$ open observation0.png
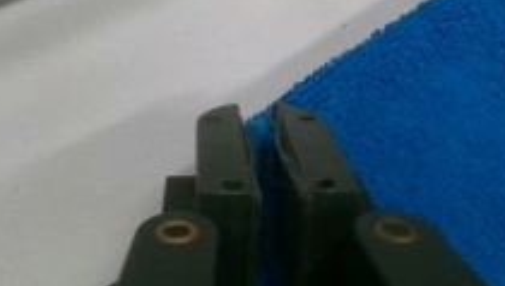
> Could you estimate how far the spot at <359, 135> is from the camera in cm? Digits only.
11.1
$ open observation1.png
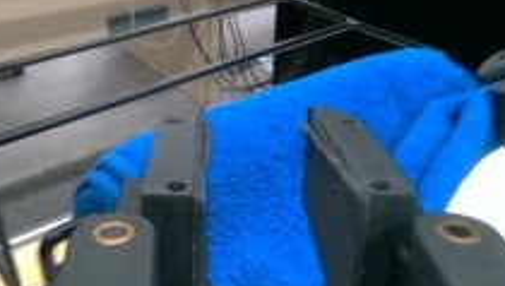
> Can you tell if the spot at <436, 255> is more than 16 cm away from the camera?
No.
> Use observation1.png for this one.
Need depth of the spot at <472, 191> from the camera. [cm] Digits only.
61.3
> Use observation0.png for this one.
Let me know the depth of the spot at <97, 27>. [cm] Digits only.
12.3
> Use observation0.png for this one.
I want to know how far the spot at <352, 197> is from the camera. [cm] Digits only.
7.5
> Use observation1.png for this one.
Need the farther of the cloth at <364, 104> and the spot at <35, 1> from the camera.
spot at <35, 1>
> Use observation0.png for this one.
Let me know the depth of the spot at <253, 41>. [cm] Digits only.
13.3
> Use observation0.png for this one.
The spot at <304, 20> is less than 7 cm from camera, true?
No.
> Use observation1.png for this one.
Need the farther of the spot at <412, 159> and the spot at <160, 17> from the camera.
spot at <160, 17>
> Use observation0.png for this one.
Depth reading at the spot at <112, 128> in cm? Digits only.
11.5
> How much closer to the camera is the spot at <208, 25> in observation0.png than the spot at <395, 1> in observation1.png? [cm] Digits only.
150.0
